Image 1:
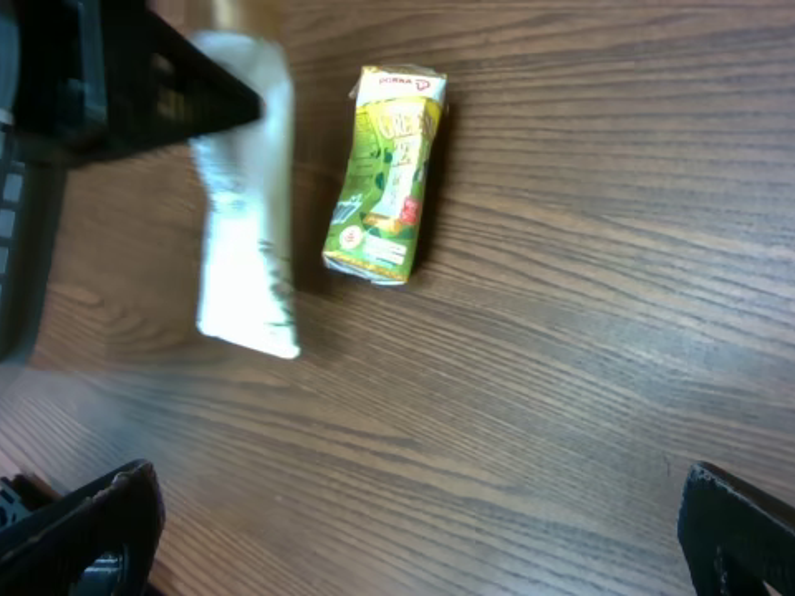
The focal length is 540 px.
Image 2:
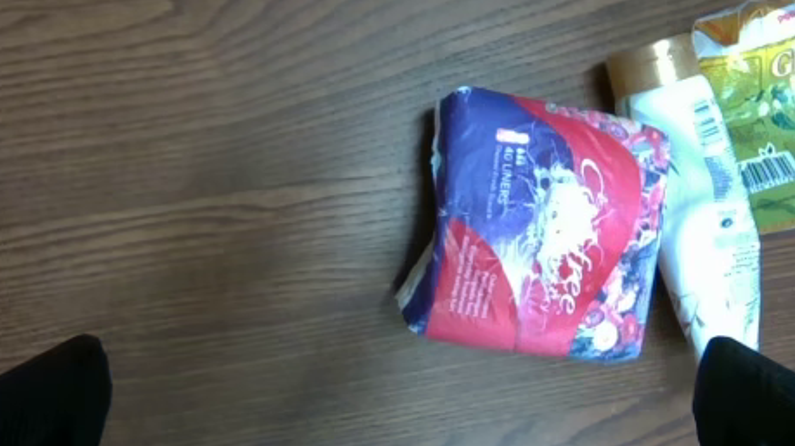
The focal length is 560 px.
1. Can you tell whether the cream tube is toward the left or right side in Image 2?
Right
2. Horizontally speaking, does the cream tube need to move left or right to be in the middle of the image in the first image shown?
Right
